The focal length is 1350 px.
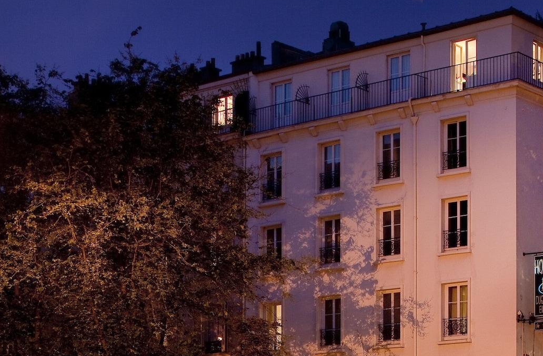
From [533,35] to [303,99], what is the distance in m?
9.59

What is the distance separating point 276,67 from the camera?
54468 millimetres

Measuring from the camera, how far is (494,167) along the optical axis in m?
47.0

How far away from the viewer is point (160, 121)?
3992cm

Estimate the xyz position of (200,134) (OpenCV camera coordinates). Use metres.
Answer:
(-2.13, -1.32, 40.80)

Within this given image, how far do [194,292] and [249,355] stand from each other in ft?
13.7

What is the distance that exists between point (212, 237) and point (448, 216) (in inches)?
421

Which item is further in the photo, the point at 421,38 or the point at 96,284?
the point at 421,38

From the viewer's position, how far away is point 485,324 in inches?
1813

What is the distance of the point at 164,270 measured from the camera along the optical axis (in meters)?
38.8

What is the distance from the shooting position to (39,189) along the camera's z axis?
38.9m

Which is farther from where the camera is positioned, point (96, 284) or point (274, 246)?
point (274, 246)

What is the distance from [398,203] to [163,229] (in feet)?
43.1

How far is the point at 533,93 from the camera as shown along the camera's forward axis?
47317mm

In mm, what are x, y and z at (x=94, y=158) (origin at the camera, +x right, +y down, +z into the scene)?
(-5242, -588, 40337)

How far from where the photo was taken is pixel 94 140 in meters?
40.0

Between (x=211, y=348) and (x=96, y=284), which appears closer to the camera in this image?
(x=96, y=284)

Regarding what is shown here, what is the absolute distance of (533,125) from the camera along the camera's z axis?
47.7 m

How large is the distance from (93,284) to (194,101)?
6524mm

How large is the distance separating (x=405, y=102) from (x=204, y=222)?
1186 centimetres

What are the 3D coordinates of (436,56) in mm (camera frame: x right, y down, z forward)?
(6051, -4453, 49248)
